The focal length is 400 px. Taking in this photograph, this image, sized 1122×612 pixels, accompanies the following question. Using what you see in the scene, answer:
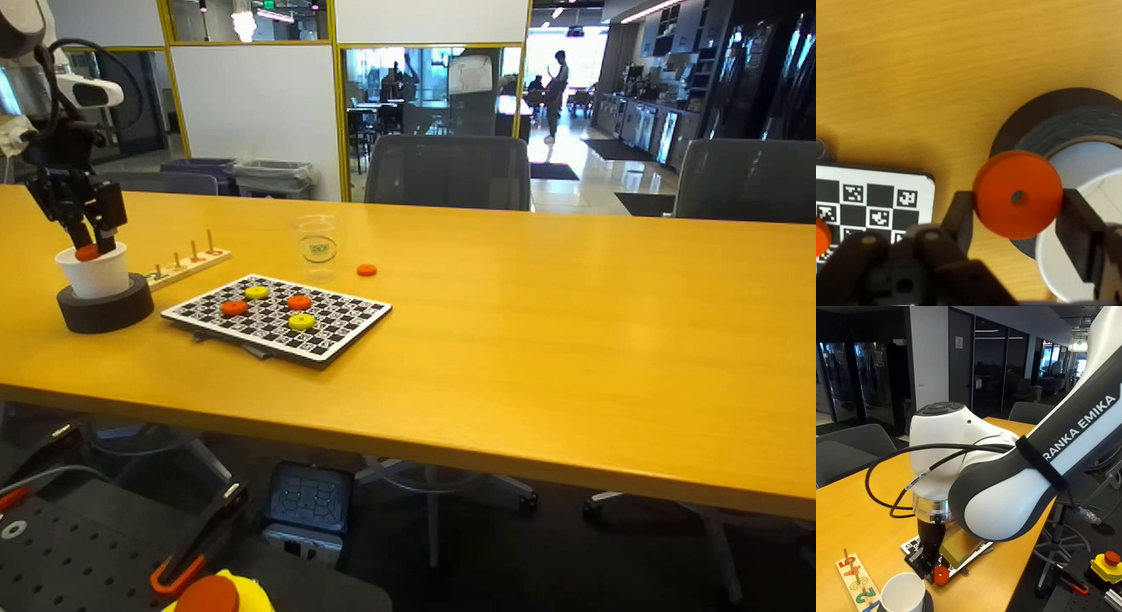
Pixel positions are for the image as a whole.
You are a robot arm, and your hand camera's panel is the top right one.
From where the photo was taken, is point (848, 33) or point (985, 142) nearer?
point (848, 33)

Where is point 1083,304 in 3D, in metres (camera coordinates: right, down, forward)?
(0.028, 0.037, 0.099)

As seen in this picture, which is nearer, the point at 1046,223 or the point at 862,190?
the point at 1046,223

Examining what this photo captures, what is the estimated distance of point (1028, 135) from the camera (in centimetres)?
24.6

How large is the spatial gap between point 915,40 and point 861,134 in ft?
0.26

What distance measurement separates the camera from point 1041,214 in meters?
0.17

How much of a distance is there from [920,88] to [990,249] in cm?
14.7

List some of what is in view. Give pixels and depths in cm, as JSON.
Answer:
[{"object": "orange block", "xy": [1016, 194], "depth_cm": 16.8}]

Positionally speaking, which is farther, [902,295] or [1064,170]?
[1064,170]

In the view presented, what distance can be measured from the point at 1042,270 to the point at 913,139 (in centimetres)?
13.6

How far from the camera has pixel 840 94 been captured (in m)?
0.28

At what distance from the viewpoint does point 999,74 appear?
0.28 metres

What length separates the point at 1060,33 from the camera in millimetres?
271

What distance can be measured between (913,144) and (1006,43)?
9.8cm

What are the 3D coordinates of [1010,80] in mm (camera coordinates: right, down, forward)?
(28, -51, 281)

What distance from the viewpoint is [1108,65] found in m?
0.28

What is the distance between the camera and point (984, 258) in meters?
0.34

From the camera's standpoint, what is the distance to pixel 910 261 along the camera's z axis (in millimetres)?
115
